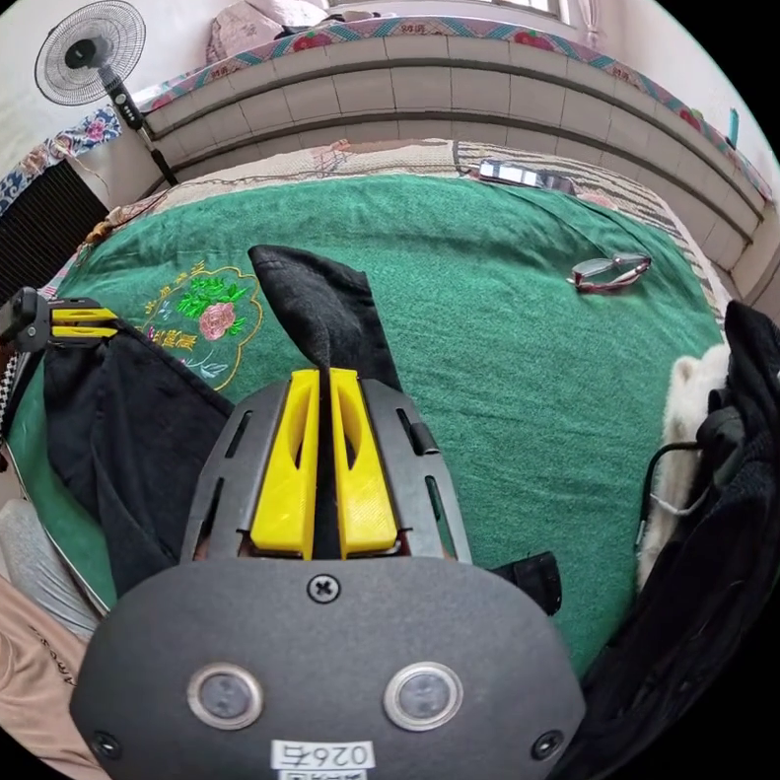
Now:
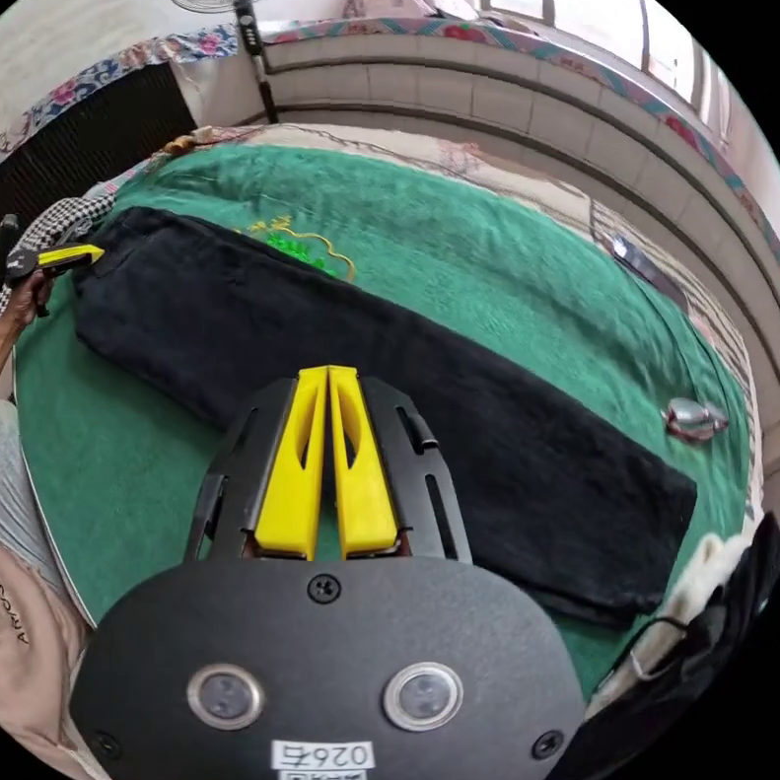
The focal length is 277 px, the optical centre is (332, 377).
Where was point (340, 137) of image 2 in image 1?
[229, 179]
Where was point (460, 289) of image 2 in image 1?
[343, 262]
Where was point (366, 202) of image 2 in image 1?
[258, 226]
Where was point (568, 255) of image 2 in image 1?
[431, 197]
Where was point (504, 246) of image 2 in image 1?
[372, 214]
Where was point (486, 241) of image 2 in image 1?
[357, 216]
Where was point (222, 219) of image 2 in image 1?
[152, 283]
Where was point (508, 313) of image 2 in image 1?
[387, 263]
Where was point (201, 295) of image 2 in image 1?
[153, 346]
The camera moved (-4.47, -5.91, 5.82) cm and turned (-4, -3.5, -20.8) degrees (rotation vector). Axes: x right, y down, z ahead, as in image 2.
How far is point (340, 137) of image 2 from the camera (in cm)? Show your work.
Match in image 1: (229, 179)
Lens distortion: too large to triangulate
Estimated depth ≈ 50.8 cm
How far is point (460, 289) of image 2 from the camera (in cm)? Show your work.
Match in image 1: (343, 262)
Lens distortion: too large to triangulate
Estimated depth ≈ 26.5 cm
